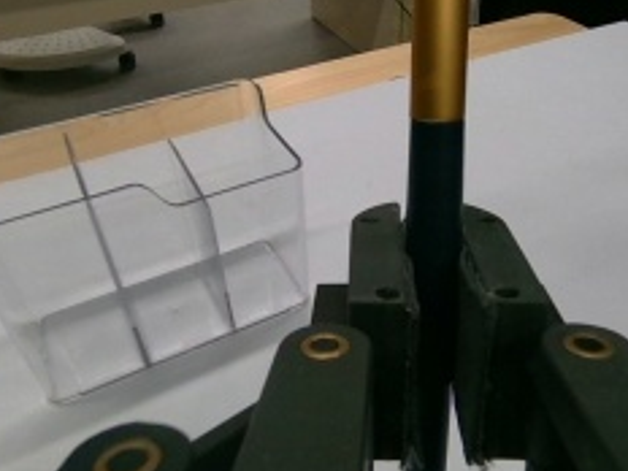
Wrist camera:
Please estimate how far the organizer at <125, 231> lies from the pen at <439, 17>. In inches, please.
roughly 7.2 inches
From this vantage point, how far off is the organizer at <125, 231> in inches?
roughly 9.0 inches
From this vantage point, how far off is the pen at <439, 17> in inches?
roughly 2.6 inches
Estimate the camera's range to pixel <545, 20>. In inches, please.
roughly 24.8 inches
